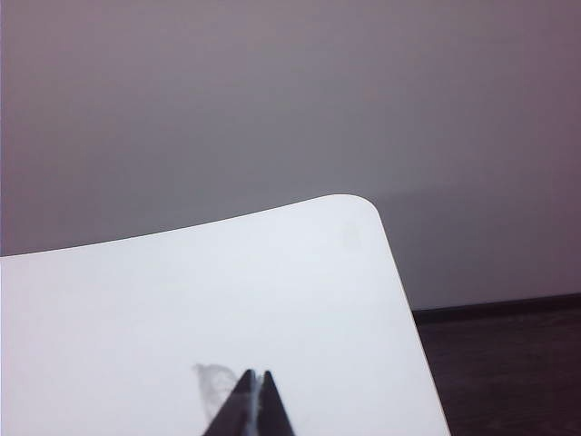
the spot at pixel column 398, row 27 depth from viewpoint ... 63.7 centimetres
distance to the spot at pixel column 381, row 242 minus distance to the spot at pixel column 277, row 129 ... -32.7 centimetres
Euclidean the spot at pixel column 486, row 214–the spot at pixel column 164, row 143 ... 66.6 centimetres
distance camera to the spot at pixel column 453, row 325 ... 117.4 centimetres
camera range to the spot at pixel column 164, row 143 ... 77.1 centimetres
